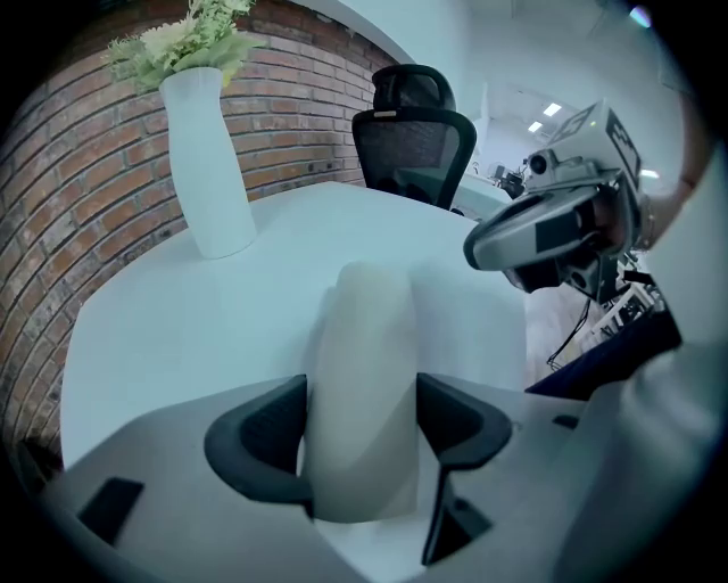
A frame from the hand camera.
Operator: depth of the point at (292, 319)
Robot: approximately 14.0 centimeters
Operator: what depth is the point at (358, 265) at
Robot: approximately 12.6 centimeters
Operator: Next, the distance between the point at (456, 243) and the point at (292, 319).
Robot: approximately 26.9 centimeters
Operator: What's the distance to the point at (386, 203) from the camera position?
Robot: approximately 38.7 centimeters
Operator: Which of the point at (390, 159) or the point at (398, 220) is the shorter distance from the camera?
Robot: the point at (398, 220)
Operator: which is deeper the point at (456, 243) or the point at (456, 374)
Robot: the point at (456, 243)
